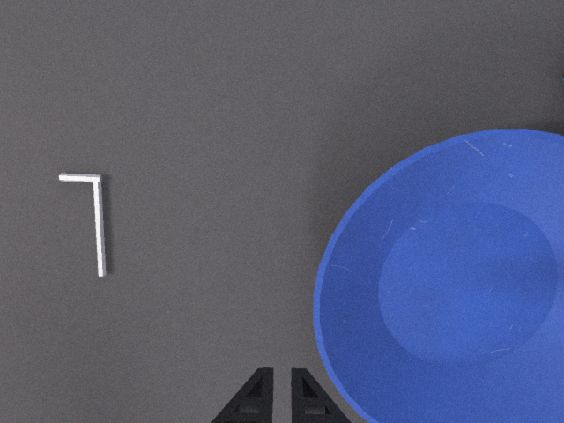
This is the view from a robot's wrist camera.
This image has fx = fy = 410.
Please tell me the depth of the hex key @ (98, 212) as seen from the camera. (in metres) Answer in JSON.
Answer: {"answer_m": 0.193}
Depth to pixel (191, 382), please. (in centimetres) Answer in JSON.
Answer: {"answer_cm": 21.8}
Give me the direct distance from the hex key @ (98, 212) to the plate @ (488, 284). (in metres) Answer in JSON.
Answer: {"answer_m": 0.193}
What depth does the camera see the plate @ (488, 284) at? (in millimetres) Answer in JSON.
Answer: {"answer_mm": 202}
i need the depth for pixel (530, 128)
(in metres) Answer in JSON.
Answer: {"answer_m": 0.189}
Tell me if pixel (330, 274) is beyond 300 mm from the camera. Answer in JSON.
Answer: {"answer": false}
